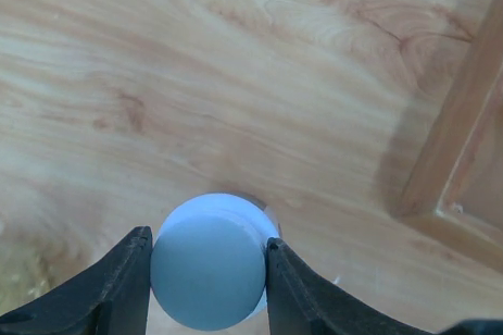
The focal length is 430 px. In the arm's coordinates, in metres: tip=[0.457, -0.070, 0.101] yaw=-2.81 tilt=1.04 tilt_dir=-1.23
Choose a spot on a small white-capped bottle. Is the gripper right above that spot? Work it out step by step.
Small white-capped bottle: pixel (206, 274)
Where the gripper would land: (211, 244)
Gap right in the image ≈ -0.001 m
Gap up in the image ≈ -0.010 m
Image right, in the arm's axes = (cos(yaw), sin(yaw)) = (cos(-2.81), sin(-2.81)) = (-0.946, -0.326)
Image up, in the arm's axes = (-sin(yaw), cos(yaw)) = (0.326, -0.946)
Move = gap right × image right + gap up × image up = -0.001 × (-0.946, -0.326) + (-0.010) × (0.326, -0.946) = (-0.002, 0.010) m
New position = tip + move = (0.457, -0.070) + (-0.002, 0.010) = (0.455, -0.060) m
Length of the move = √((-0.002)² + 0.010²) = 0.010 m
Lined up (within 0.02 m)? 0.010 < 0.02, so yes
